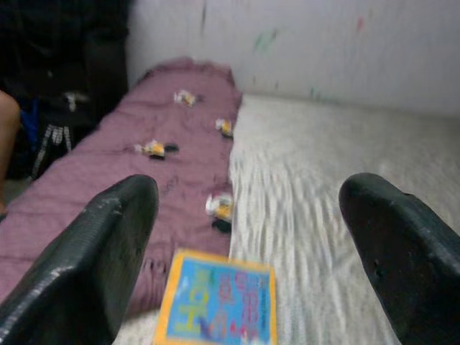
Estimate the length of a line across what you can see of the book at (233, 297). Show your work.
True size ≈ 18.5 cm
Edge pixels: (164, 297), (275, 297)
Apparent size = 275 − 164 = 111 px
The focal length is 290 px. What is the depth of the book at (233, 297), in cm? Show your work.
Distance = focal length × true size ÷ apparent size = 290 × 18.5 ÷ 111 = 48.3 cm
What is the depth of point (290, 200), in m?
0.763
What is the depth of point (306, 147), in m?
1.029
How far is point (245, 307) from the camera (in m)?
0.475
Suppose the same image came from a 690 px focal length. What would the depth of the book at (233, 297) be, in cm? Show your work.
Distance = focal length × true size ÷ apparent size = 690 × 18.5 ÷ 111 = 115.0 cm
